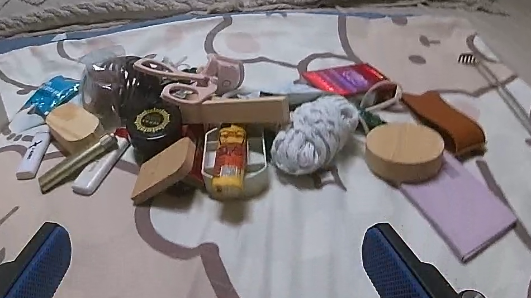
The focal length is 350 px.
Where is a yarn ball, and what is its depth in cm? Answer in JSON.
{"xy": [313, 134], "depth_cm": 24.4}
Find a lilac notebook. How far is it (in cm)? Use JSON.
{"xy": [459, 202], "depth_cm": 20.1}
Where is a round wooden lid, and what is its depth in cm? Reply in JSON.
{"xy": [403, 151], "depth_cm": 23.4}
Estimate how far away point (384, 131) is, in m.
0.263
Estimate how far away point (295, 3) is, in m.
0.663
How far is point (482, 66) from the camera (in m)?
0.354
